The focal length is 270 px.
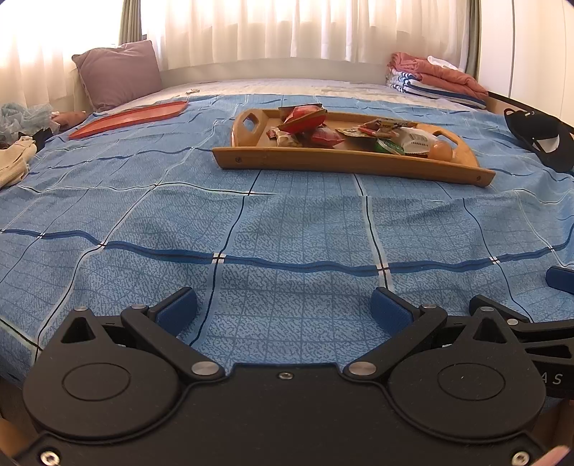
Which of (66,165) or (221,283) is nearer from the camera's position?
(221,283)

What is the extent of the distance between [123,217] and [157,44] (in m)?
1.821

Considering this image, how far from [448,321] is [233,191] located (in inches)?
8.58

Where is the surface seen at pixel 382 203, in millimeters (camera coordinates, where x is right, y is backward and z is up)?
(87, -229, 20)

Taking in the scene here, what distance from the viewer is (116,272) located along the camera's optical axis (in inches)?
6.06

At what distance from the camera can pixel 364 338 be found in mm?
126

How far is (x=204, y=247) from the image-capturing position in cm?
18.2

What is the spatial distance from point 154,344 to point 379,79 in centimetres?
189.0

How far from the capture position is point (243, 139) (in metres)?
0.335

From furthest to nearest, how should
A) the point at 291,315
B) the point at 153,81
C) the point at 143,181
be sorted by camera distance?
the point at 153,81 > the point at 143,181 > the point at 291,315

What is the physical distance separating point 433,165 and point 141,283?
12.90 inches

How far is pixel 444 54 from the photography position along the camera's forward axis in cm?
135.0

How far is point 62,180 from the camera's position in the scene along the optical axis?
304 mm

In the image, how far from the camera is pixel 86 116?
84.5 centimetres

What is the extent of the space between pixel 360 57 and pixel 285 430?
181.5 cm

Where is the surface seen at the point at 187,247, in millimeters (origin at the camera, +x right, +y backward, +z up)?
(-70, -180, -15)

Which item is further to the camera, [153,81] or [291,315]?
[153,81]

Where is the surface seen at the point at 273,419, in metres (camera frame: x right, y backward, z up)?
(-0.003, -0.044, -0.039)

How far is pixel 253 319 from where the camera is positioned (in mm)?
139

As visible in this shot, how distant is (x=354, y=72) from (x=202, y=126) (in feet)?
4.745

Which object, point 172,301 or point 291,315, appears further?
point 291,315

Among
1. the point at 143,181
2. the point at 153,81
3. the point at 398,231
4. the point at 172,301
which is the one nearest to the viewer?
the point at 172,301

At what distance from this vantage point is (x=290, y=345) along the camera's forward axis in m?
0.126
